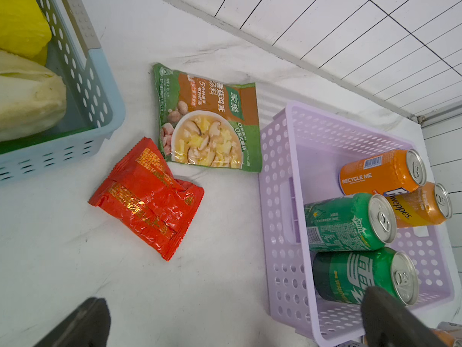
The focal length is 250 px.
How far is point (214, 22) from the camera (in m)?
0.423
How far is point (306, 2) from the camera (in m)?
0.407
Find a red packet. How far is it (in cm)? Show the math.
Position in the image: (148, 200)
Endpoints: (114, 167), (190, 223)
Apparent size = sqrt((190 - 114)^2 + (223 - 167)^2) = 94 px
True size: about 9.9 cm
Depth = focal length * true size / apparent size = 250 * 9.9 / 94 = 26.3 cm
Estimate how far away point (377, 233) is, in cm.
28.2
